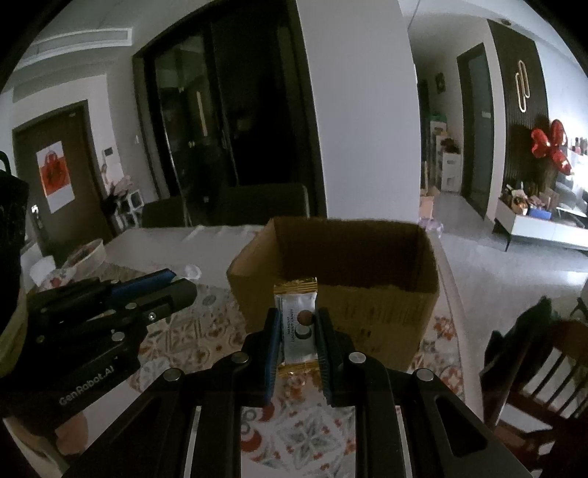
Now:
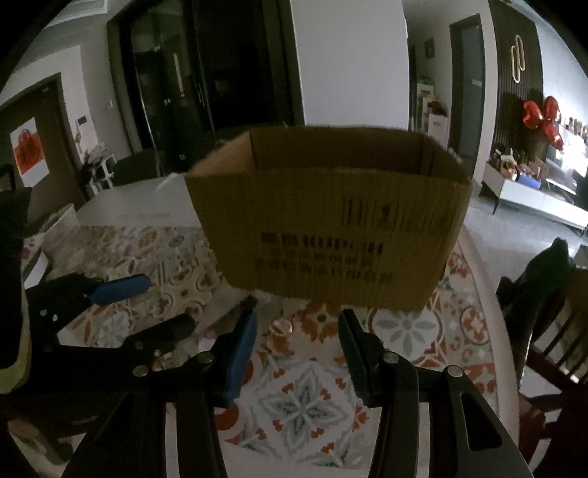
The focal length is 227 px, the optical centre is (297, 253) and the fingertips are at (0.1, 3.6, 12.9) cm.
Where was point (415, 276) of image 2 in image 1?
[397, 349]
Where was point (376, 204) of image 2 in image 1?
[365, 307]
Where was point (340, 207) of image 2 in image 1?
[340, 307]
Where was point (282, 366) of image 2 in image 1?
[295, 409]
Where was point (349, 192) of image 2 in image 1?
[346, 300]
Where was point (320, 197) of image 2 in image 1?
[327, 301]
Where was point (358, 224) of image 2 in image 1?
[352, 318]
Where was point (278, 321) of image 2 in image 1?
[294, 377]
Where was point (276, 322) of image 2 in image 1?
[293, 378]
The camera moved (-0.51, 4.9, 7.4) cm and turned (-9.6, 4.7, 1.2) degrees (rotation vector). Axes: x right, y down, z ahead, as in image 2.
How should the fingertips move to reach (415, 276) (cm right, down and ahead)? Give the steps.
In image 1: (397, 349)
Lens distortion: too large to triangulate
Estimated depth: about 17.9 cm
Right of the camera: about 10.2 cm
Down from the camera: about 2.0 cm
From the fingertips = (right, down, depth) - fingertips = (10.2, 2.0, 17.9) - (0.1, 3.6, 12.9) = (10.1, -1.6, 5.0) cm
Would closing now pinch that exact spot? no
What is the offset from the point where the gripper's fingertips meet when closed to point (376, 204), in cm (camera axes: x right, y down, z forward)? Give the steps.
In image 1: (365, 307)
Lens distortion: too large to triangulate
Estimated depth: about 14.4 cm
Right of the camera: about 5.3 cm
Down from the camera: about -3.3 cm
From the fingertips = (right, down, depth) - fingertips = (5.3, -3.3, 14.4) - (0.1, 3.6, 12.9) = (5.2, -6.9, 1.5) cm
Would closing now pinch that exact spot? no
